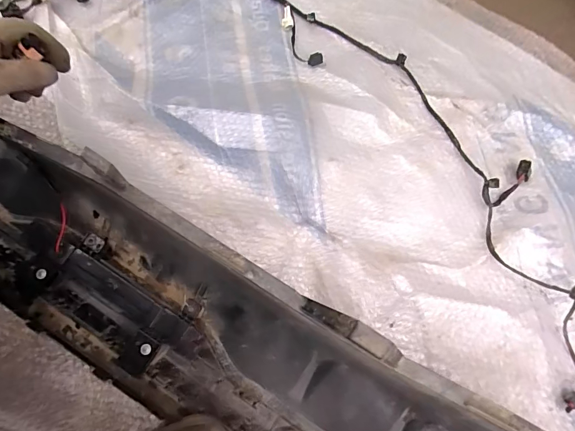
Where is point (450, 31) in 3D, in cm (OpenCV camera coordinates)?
(30.7, -35.2, 72.6)

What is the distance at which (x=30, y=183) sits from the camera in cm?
53.8

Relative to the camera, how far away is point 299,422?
50.9 centimetres

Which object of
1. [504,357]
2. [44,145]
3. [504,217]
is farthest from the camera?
[504,217]

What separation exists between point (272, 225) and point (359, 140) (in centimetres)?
20.7

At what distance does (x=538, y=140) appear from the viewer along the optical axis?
0.678m

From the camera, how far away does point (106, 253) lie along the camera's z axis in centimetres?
54.6

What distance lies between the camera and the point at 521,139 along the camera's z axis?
2.215 ft

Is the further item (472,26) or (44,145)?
(472,26)

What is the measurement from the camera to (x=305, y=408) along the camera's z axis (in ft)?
1.685

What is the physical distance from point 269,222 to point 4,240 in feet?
1.292

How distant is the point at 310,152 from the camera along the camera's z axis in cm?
60.4

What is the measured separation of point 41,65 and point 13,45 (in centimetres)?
2.8

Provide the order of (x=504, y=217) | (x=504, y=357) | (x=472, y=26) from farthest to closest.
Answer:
(x=472, y=26)
(x=504, y=217)
(x=504, y=357)

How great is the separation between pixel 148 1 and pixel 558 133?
775mm

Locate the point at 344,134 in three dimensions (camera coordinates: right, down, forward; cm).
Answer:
(9.2, -13.6, 62.9)

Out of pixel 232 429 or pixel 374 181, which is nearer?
pixel 232 429

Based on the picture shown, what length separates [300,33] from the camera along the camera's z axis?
2.290 feet

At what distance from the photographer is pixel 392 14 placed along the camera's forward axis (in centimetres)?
72.5

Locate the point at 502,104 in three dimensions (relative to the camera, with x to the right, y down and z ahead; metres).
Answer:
(0.376, -0.198, 0.687)

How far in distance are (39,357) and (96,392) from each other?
3.72 inches

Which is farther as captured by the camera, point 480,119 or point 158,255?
point 480,119

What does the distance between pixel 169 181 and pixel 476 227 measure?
0.498 meters
